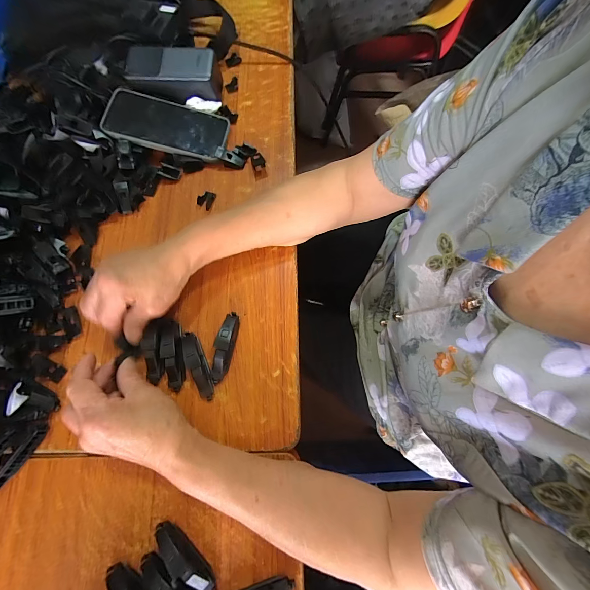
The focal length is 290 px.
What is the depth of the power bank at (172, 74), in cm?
41.3
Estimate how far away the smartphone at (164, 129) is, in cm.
40.8
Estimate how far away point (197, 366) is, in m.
0.32
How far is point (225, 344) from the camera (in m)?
0.33
